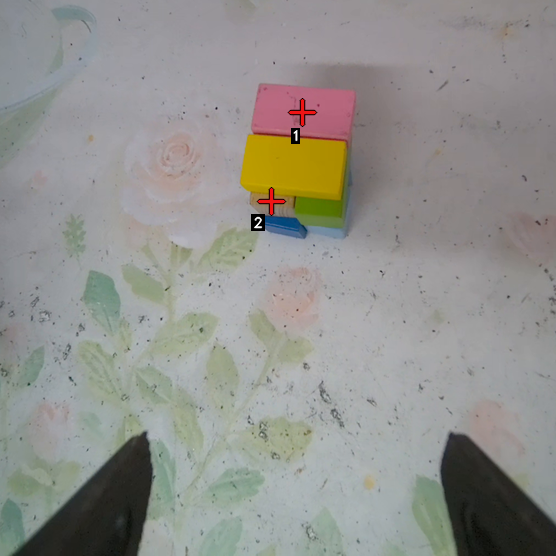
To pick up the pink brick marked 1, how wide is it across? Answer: 2.9 centimetres
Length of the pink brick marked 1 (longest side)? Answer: 6.0 centimetres
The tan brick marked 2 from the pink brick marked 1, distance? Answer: 5.3 centimetres
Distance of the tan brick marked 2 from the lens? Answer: 23.0 centimetres
